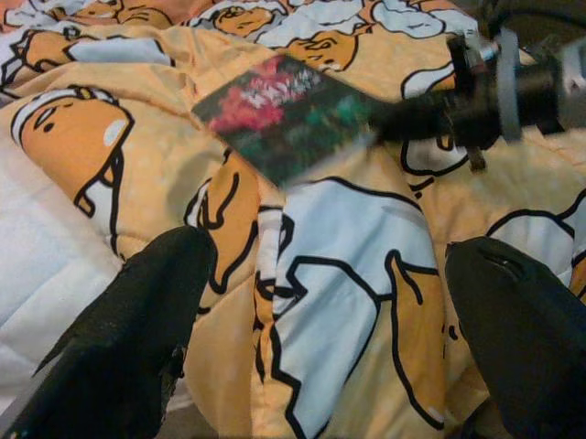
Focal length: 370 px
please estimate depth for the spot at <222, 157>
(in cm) Approx. 35.5cm.
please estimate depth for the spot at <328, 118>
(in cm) Approx. 35.4cm.
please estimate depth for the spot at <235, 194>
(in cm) Approx. 30.2cm.
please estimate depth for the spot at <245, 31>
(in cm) Approx. 60.0cm.
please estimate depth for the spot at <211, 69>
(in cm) Approx. 45.4cm.
